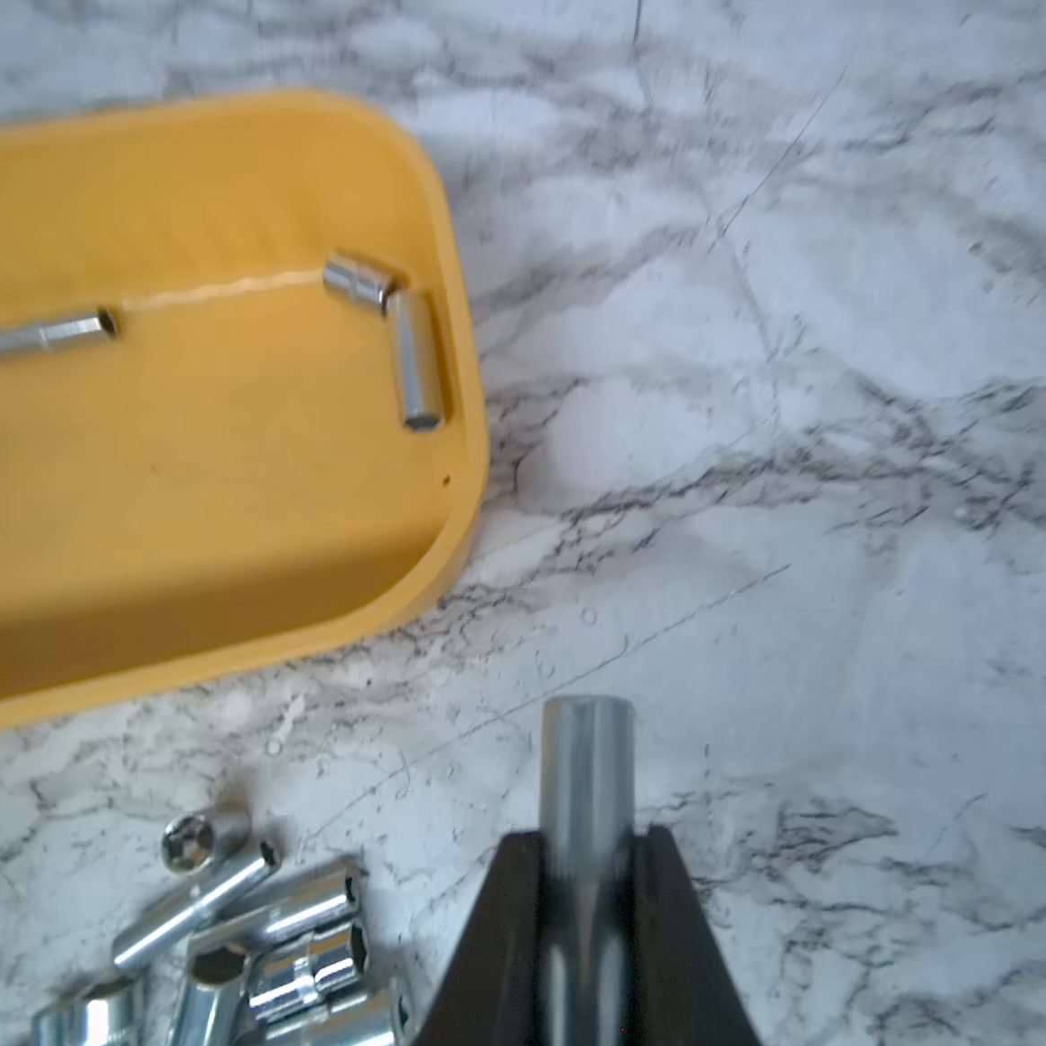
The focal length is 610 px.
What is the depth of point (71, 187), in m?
0.196
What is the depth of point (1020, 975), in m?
0.194
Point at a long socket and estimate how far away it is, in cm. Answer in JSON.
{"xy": [590, 724], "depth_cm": 8.5}
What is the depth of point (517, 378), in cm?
23.9
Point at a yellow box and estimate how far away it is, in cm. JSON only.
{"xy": [42, 536], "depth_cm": 21.6}
